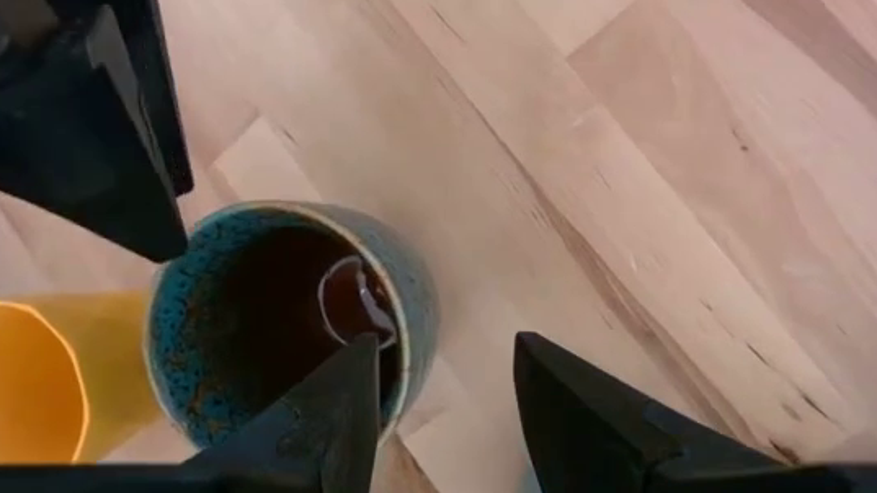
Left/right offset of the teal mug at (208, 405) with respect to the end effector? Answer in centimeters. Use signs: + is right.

-8

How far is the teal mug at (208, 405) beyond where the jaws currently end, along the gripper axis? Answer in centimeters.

7

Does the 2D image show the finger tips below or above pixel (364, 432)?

above

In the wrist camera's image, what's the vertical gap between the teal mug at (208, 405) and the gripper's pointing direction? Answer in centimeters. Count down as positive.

+6

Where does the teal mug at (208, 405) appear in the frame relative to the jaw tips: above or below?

below

